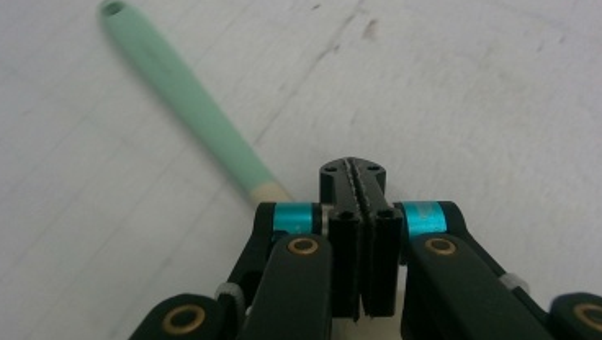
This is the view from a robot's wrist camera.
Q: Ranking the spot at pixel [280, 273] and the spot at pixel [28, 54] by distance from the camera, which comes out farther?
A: the spot at pixel [28, 54]
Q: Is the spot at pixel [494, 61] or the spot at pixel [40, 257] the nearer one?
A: the spot at pixel [40, 257]
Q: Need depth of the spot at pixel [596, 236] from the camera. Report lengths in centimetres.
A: approx. 10.6 centimetres
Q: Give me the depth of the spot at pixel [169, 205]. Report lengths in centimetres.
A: approx. 11.6 centimetres
